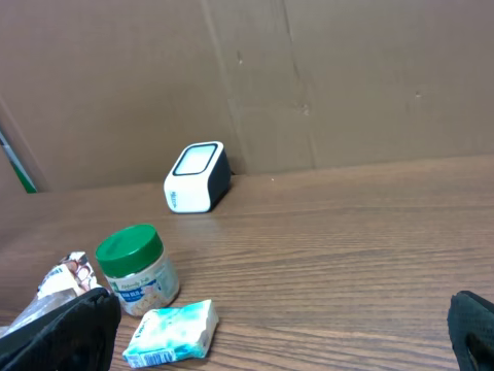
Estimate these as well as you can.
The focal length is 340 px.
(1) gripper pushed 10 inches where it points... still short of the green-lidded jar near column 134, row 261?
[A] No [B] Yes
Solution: [A] No
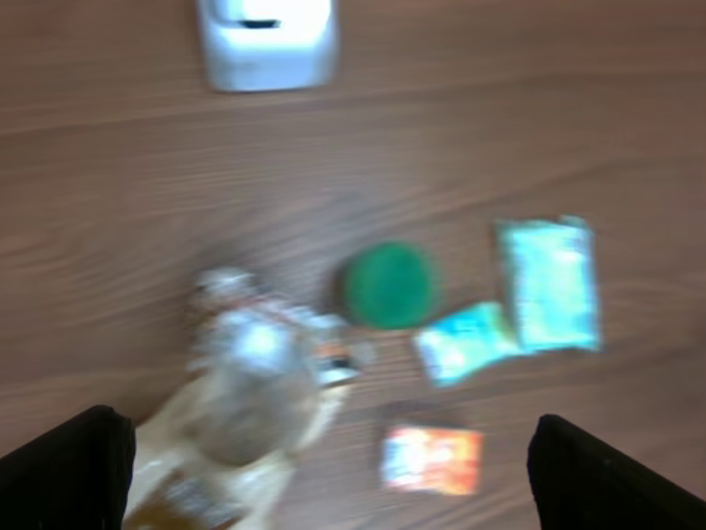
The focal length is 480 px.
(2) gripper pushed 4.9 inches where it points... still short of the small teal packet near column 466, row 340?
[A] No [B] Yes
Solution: [B] Yes
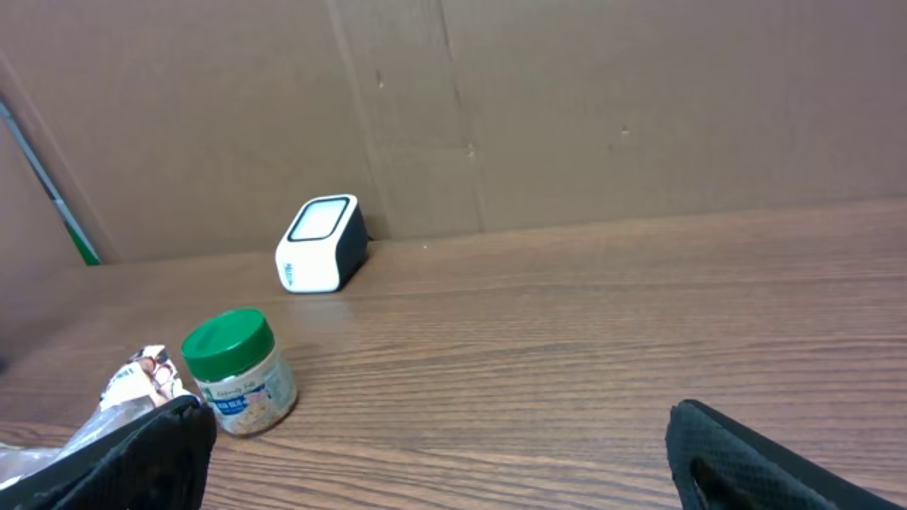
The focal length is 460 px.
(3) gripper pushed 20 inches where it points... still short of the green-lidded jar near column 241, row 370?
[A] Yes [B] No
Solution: [B] No
